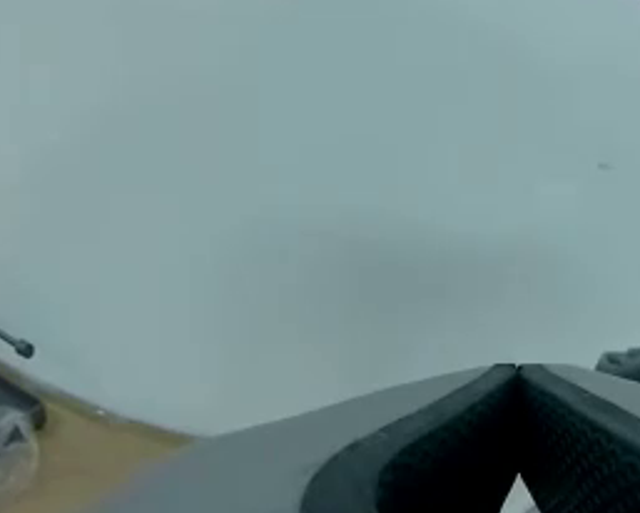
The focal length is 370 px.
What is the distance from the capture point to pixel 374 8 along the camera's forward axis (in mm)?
418

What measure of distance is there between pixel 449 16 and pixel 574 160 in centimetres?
25.5

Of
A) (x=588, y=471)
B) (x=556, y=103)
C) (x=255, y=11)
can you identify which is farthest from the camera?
(x=255, y=11)

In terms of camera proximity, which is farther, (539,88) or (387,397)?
(539,88)

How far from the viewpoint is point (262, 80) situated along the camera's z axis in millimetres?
438

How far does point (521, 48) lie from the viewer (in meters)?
0.388

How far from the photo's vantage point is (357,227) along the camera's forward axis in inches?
16.57

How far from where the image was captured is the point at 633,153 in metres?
0.366

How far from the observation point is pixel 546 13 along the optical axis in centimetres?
38.1

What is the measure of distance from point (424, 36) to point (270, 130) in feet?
0.720

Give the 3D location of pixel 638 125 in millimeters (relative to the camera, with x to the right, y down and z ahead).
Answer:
(421, -174, 362)

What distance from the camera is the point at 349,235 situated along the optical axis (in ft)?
1.386

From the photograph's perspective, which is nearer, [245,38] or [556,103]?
[556,103]

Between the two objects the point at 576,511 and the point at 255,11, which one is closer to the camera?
the point at 576,511

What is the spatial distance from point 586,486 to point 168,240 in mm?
449

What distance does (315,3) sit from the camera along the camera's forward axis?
429mm

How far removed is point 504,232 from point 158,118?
1.404 feet

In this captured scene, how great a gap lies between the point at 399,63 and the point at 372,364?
34.9 cm

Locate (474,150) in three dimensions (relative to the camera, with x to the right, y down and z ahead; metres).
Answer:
(0.172, -0.122, 0.401)

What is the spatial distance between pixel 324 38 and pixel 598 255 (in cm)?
44.1

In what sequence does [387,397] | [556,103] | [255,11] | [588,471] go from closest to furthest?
[588,471] → [387,397] → [556,103] → [255,11]

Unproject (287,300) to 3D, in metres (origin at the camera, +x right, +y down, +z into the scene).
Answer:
(-0.035, 0.046, 0.432)

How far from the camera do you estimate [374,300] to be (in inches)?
16.47
